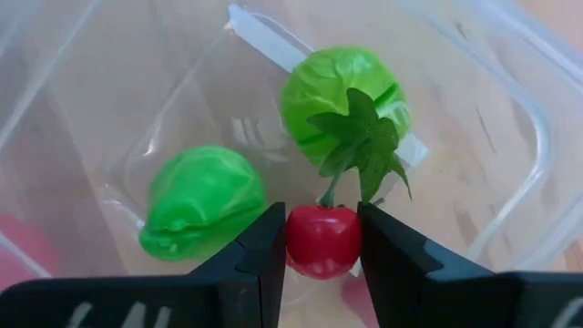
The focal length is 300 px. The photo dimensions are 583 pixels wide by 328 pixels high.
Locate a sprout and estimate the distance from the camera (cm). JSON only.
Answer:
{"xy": [341, 91], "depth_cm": 10.5}

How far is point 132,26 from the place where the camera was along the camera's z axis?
0.506 ft

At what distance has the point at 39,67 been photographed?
15.8 cm

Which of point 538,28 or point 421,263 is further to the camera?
point 538,28

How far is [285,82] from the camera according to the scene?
15.2 centimetres

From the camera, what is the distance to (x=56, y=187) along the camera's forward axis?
162 millimetres

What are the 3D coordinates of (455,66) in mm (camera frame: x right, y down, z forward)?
(80, -49, 148)

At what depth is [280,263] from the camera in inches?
3.30

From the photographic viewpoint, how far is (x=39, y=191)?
0.533ft

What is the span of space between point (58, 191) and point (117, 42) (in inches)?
3.48

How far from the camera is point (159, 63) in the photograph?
0.508 ft

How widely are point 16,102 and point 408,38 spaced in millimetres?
212

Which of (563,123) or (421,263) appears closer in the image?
(421,263)

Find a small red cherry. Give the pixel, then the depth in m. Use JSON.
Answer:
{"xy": [322, 240], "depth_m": 0.090}

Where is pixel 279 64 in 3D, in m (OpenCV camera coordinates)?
(-0.009, -0.052, 0.152)

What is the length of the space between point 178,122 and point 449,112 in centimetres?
14.0

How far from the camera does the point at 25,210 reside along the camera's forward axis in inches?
6.44

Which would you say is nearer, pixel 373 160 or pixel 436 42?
pixel 373 160
